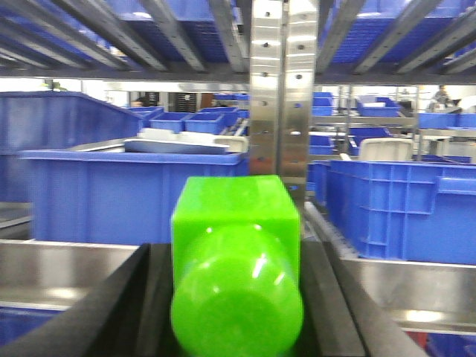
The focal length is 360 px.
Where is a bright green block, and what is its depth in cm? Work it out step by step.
Position in the image: (237, 252)
Edge pixels: (173, 265), (299, 265)
Span in pixels = 299 - 173 = 126 px
True span ≈ 3.1 cm
Distance from the camera = focal length * true span / span in pixels = 360 * 3.1 / 126 = 8.9 cm
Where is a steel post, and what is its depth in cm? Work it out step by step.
Position in the image: (277, 97)
Edge pixels: (250, 86), (279, 87)
Span in pixels = sqrt((279 - 250)^2 + (87 - 86)^2) = 29 px
True span ≈ 5.0 cm
Distance from the camera = focal length * true span / span in pixels = 360 * 5.0 / 29 = 62.1 cm
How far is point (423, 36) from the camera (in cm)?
103.6
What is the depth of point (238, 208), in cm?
9.4
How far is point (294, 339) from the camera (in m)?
0.08
